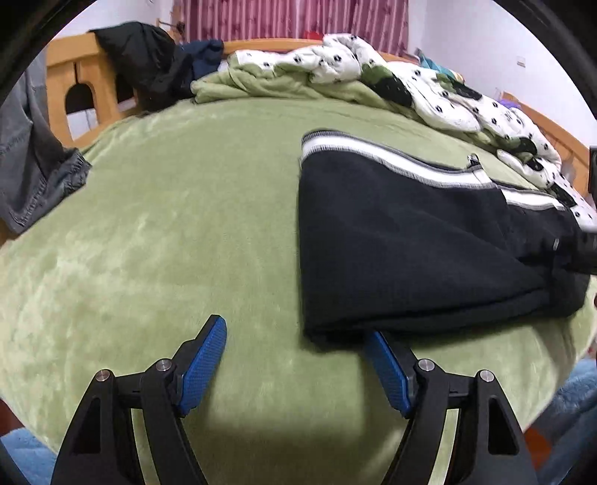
Looking at the spot at pixel x=242, y=130 and the spot at pixel x=264, y=217, what sits nearer the lens is the spot at pixel x=264, y=217.
The camera sees the spot at pixel x=160, y=156 at a depth of 289 millimeters.
Of the spot at pixel x=386, y=419 and the spot at pixel x=147, y=164, the shallower in depth is the spot at pixel x=386, y=419.
For the spot at pixel x=432, y=325 versus the spot at pixel x=372, y=172, the deeper object is the spot at pixel x=372, y=172.
